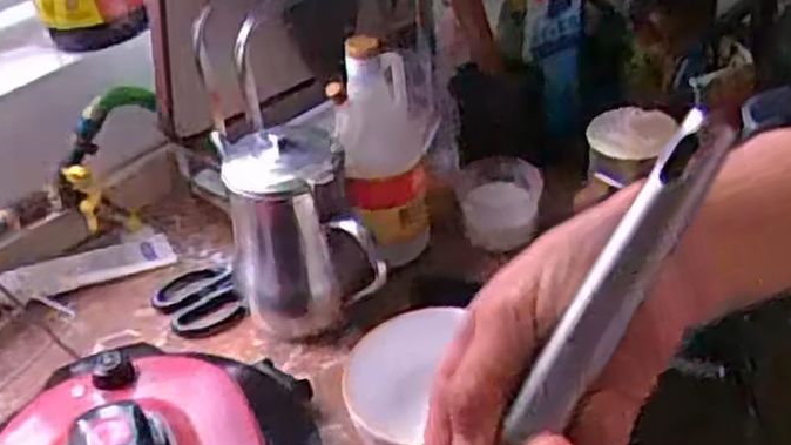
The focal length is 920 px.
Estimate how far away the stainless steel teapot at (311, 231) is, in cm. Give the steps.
Edge pixels: (286, 123), (319, 334)
Actual size ~ 17.8 cm
Size in pixels = sqrt((319 - 286)**2 + (334 - 123)**2) = 214 px
Depth = focal length * actual size / size in pixels = 920 * 17.8 / 214 = 76.5 cm
